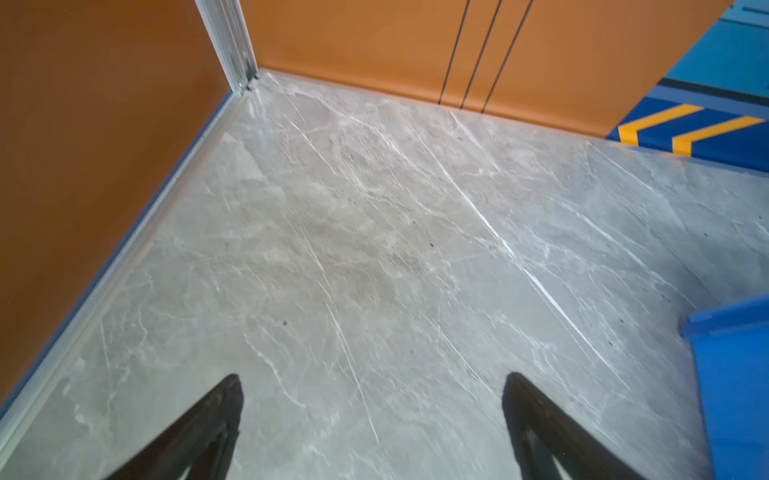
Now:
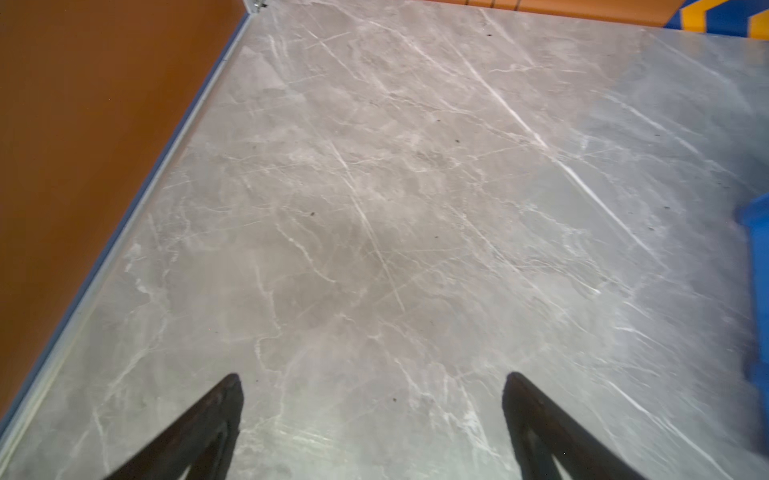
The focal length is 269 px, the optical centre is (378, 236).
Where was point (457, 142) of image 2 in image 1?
[431, 246]
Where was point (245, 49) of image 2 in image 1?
[226, 136]
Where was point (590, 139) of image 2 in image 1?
[551, 248]
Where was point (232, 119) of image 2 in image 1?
[206, 210]
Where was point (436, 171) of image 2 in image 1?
[411, 277]
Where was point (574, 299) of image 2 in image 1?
hidden
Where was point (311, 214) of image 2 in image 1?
[284, 323]
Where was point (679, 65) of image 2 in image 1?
[620, 178]
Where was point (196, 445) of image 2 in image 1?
on the gripper
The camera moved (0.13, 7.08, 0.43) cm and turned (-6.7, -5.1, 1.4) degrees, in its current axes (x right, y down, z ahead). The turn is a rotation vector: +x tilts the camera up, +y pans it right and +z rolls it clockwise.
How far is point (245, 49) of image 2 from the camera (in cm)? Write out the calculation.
In image 1: (226, 136)
Lens distortion: small, but non-square pixels can throw off triangulation
Depth by eye ≈ 37.1 cm
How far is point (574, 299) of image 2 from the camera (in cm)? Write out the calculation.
In image 1: hidden, so can't triangulate
Depth by eye ≈ 23.4 cm
